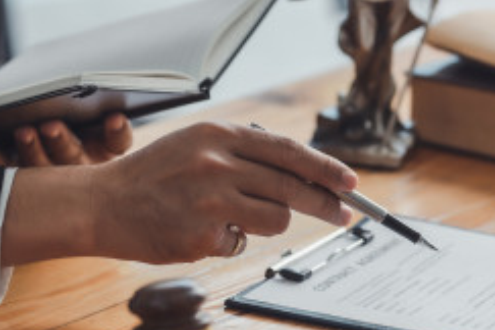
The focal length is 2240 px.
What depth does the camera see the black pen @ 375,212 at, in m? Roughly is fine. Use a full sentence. The distance between the lens and the black pen @ 375,212 is 1.2 m.
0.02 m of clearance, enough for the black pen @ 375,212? Yes
